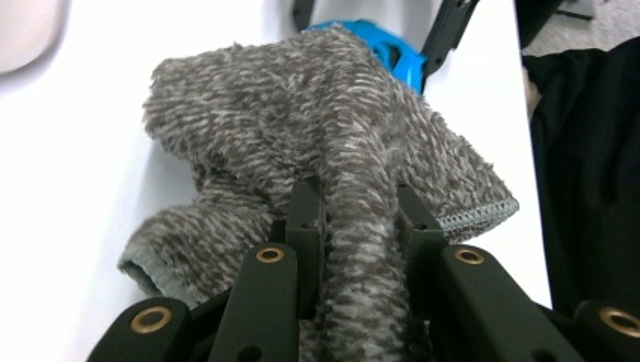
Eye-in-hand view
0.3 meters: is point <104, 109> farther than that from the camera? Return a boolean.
False
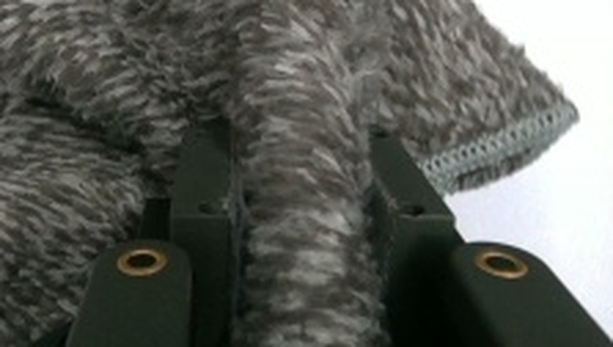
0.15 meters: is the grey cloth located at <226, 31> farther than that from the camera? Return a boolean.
False
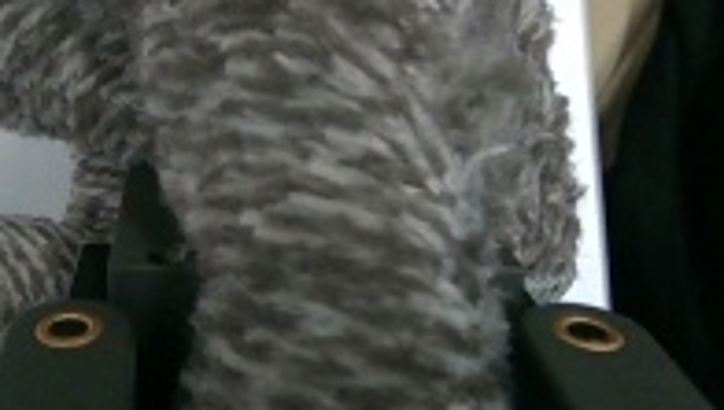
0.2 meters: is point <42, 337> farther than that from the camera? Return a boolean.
False
